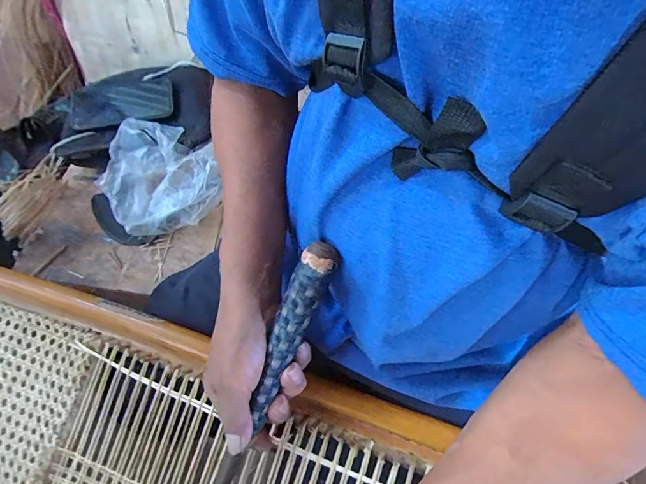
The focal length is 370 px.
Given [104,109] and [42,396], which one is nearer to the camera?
[42,396]

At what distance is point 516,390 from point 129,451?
37.4 cm

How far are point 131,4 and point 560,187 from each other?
2.517ft

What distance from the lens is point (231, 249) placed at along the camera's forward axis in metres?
0.305

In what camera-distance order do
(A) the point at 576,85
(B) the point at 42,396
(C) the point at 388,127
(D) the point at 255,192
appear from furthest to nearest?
(B) the point at 42,396 > (D) the point at 255,192 > (C) the point at 388,127 > (A) the point at 576,85

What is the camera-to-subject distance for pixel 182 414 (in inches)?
14.78

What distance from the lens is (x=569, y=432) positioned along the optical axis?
0.230 m

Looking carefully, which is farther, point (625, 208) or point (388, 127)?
point (388, 127)

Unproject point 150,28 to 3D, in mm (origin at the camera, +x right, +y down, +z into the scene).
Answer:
(-317, -394, 666)

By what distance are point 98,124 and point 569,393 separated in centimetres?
68.5

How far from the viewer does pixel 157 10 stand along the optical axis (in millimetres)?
651

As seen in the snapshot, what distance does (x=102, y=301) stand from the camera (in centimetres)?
41.5

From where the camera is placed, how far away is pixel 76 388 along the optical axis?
394 millimetres

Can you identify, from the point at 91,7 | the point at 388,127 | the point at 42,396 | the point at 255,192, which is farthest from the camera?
the point at 91,7

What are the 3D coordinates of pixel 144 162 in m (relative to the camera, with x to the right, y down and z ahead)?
(-0.275, -0.122, 0.556)

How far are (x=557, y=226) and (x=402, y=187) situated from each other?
91 mm

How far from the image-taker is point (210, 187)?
545 millimetres

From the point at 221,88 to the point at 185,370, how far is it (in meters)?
0.282

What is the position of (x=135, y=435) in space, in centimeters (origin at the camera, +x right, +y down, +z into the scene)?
(-19.7, 20.3, 38.0)

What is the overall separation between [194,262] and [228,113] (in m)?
0.268

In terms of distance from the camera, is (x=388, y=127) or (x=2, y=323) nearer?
(x=388, y=127)

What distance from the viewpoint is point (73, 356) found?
40.0cm

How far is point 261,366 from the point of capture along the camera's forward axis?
28.6 cm
